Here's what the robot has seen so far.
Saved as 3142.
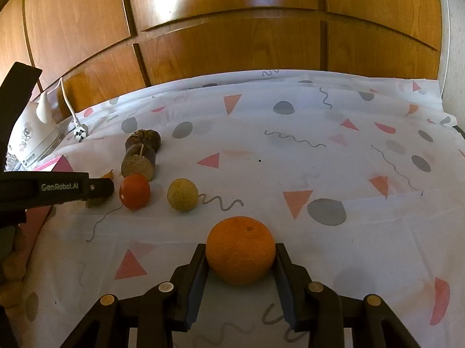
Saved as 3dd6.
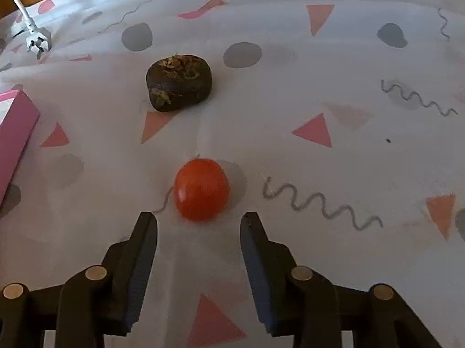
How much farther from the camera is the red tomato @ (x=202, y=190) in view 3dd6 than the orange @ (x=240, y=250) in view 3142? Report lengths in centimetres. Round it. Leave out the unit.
3

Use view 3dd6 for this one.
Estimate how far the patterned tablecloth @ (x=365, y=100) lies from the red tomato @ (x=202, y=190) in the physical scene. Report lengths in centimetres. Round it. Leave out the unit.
13

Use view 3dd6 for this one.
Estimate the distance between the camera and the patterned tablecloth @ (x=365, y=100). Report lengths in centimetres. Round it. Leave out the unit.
16

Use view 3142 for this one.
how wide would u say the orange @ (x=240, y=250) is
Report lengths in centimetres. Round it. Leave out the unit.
4

